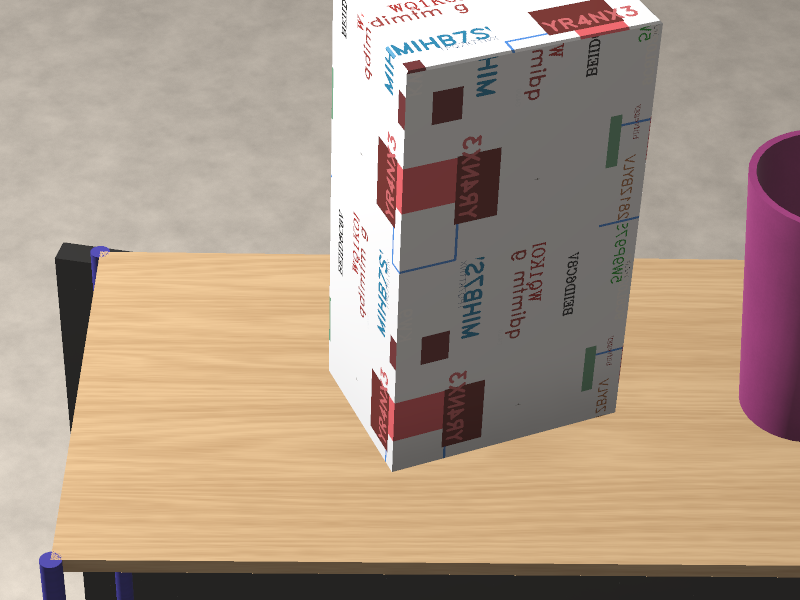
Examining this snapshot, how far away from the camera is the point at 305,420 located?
32.25 inches

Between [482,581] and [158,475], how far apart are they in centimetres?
85.0

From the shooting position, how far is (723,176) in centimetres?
297.9

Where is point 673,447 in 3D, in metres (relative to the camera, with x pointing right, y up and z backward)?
(0.107, -0.058, -0.813)

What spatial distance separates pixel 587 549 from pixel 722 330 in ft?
0.486

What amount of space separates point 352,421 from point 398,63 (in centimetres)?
18.1

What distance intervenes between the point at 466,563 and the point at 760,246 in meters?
0.160

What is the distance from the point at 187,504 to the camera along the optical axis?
2.557 ft

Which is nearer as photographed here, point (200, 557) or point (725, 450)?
point (200, 557)

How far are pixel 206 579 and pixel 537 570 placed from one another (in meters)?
0.939

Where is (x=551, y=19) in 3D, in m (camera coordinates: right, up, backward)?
(0.052, 0.097, -0.717)

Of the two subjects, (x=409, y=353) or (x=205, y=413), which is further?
(x=205, y=413)

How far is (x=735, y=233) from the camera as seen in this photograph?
286.9 cm

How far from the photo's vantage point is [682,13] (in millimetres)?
3347

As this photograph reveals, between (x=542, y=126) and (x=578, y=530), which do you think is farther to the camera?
(x=578, y=530)

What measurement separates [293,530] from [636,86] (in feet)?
0.676

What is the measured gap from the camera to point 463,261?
2.449 ft

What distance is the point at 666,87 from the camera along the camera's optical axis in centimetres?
316.7

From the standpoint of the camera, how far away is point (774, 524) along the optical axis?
0.780 meters

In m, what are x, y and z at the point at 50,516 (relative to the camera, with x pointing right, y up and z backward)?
(-0.402, -0.249, -2.386)

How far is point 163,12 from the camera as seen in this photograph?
3301 millimetres
